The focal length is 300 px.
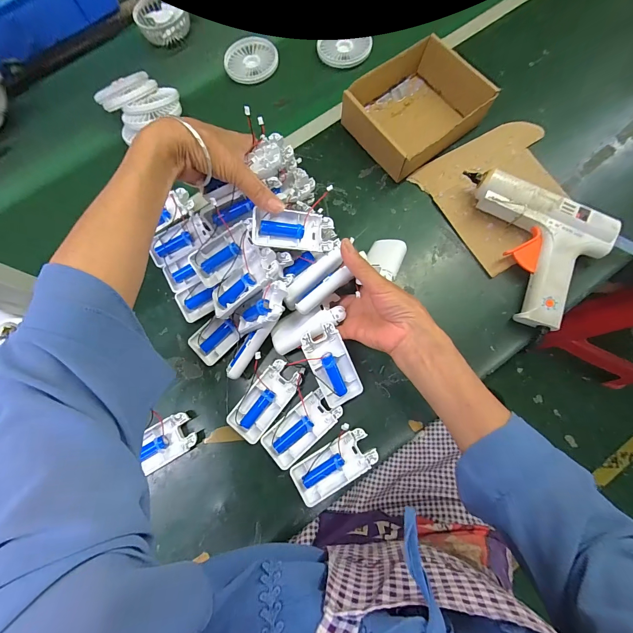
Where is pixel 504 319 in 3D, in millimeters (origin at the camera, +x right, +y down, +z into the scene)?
(237, 4, 383)

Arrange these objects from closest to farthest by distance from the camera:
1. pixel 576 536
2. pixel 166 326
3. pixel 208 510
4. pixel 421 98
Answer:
1. pixel 576 536
2. pixel 208 510
3. pixel 166 326
4. pixel 421 98

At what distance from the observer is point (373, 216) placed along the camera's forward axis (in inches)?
16.66

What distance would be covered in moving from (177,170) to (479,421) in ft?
1.163

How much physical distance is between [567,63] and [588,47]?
36 millimetres

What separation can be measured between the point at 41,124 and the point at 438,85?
62.2 centimetres

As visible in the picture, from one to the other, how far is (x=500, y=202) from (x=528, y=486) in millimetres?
313

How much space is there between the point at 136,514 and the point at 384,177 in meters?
0.453

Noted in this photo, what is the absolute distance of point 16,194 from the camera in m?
0.471

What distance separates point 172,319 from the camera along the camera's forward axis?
1.309 ft

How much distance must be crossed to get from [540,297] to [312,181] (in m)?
0.314

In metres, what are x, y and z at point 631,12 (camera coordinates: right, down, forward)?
(0.483, -0.466, 0.467)

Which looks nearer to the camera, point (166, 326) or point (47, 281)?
point (47, 281)

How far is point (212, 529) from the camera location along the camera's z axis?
34.1 centimetres

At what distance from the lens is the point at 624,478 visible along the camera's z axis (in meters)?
0.954

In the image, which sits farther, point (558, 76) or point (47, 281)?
point (558, 76)

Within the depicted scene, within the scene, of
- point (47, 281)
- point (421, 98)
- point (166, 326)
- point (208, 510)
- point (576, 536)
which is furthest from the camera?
point (421, 98)

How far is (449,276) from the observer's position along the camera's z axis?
402 mm

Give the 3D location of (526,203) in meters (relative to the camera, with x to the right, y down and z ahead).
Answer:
(0.261, -0.141, 0.379)

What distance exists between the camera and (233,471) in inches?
14.14

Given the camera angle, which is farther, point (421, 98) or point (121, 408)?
point (421, 98)

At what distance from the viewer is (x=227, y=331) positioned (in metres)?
0.387

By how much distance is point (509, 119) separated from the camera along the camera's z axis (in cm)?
46.4
